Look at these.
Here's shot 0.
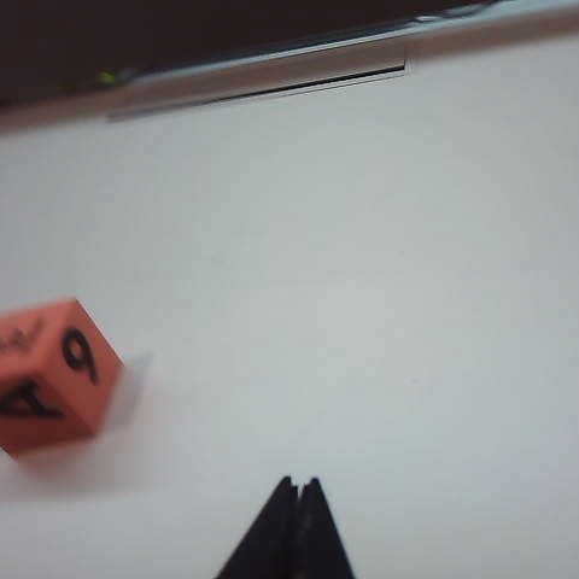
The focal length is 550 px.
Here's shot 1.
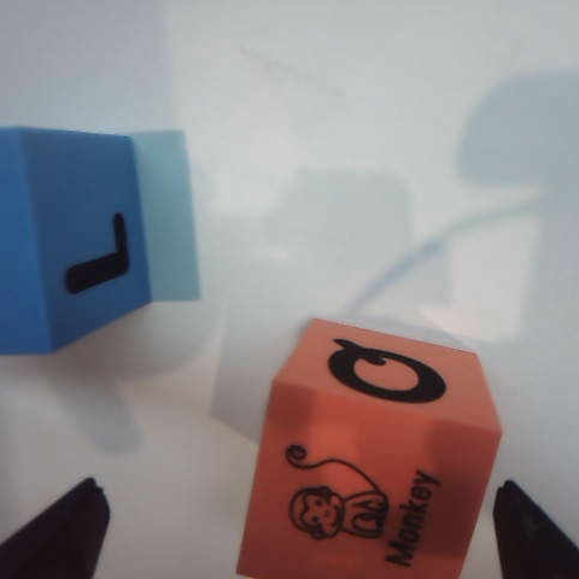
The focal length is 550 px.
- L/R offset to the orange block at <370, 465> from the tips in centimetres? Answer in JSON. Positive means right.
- {"right_cm": 1.2}
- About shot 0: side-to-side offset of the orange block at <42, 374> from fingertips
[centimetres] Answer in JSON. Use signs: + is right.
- {"right_cm": -13.5}
